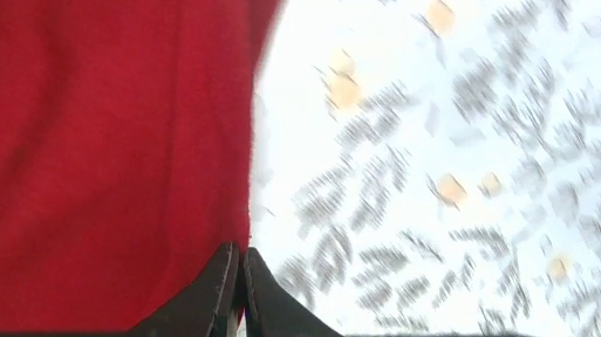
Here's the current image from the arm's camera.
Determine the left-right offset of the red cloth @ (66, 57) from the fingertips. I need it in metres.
0.056 metres left, more or less.
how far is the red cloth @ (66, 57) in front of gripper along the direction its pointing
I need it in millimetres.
It's 48 millimetres.
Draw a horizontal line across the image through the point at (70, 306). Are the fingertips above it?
Yes.
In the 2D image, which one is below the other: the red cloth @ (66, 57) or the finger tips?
In the 2D image, the finger tips are below the red cloth @ (66, 57).
